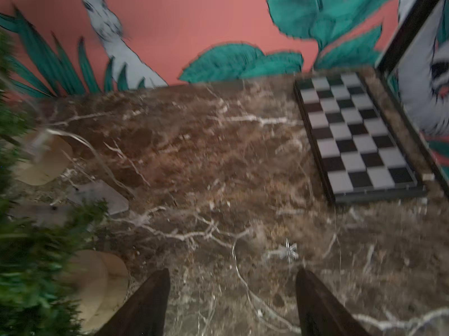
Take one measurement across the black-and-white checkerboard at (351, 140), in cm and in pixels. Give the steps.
Physical span ≈ 14.5 cm
Opposite edges: (314, 154), (388, 127)
Span in pixels = √((388 - 314)² + (154 - 127)²) = 79 px
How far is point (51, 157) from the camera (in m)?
0.390
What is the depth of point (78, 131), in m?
0.468
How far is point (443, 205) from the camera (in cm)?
30.0
